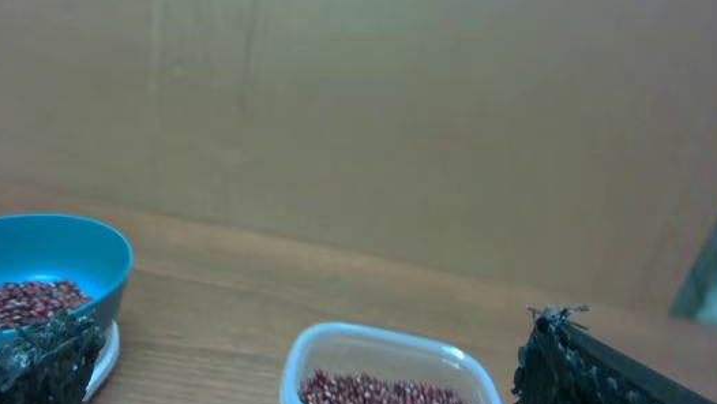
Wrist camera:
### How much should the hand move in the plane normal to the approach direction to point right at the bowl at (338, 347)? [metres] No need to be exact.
Right 0.02 m; down 0.22 m

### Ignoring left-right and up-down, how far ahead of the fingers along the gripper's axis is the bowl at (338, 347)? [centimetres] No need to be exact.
Roughly 21 cm

